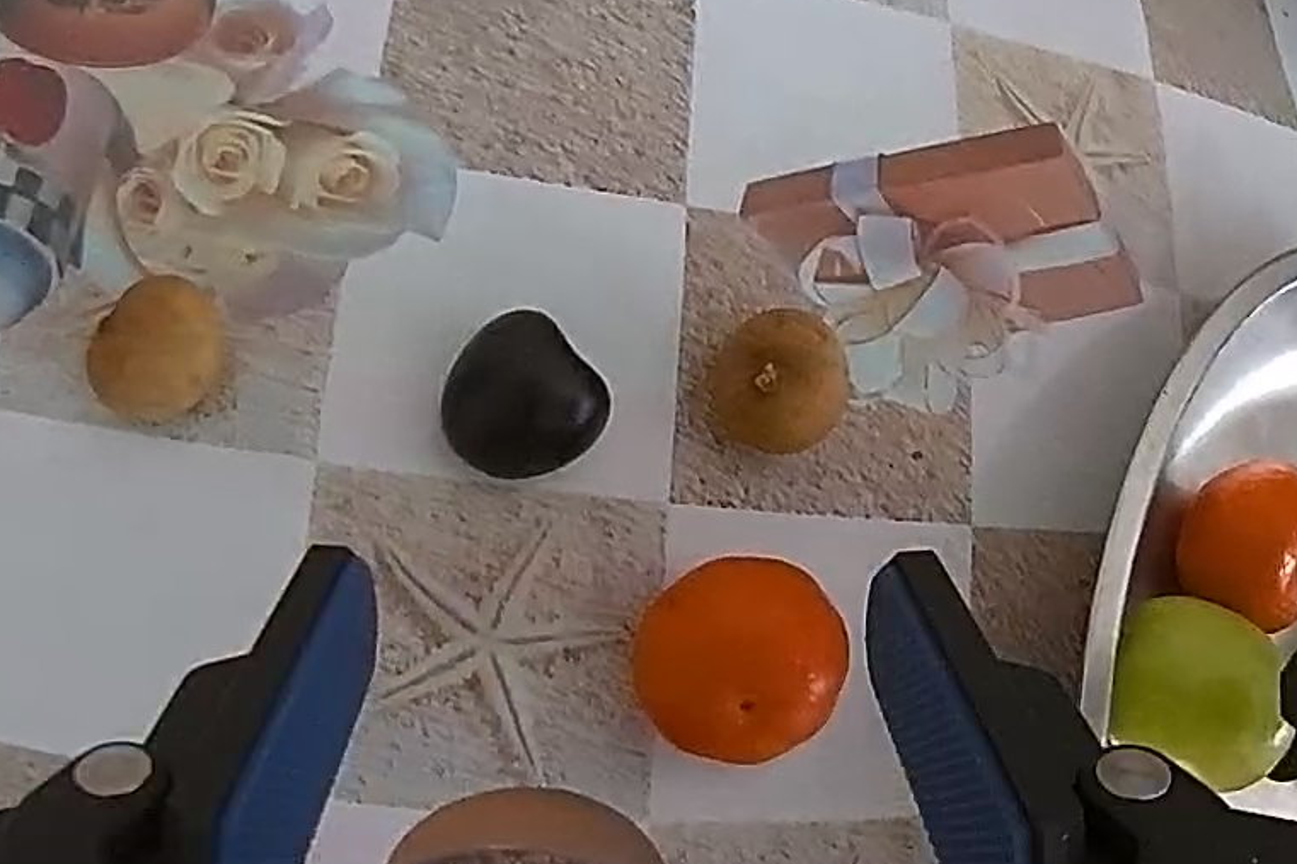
When a scanner sweeps this picture from top to bottom, does it reach the small brown fruit at [778, 379] later than the orange at [740, 655]?
No.
Cutting away the image from the bottom up, is the small brown fruit at [778, 379] gone before the orange at [740, 655]?
No.
